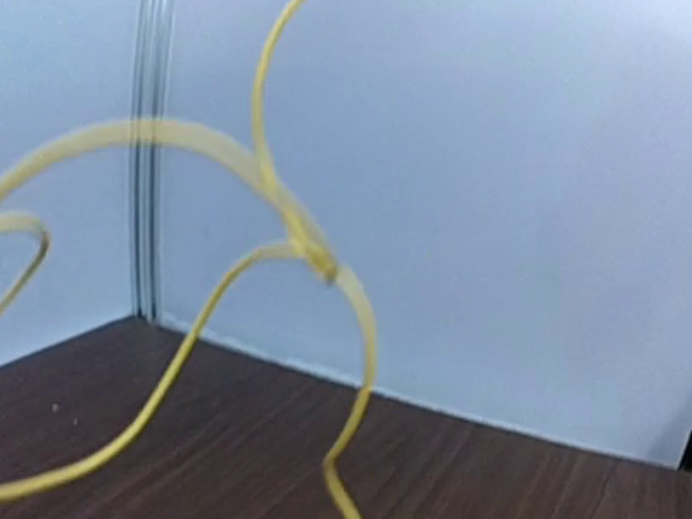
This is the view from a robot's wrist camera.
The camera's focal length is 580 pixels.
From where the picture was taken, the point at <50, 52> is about 0.59 meters away.
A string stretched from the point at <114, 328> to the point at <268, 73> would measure 0.36 meters.
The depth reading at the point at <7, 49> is 0.54 meters.
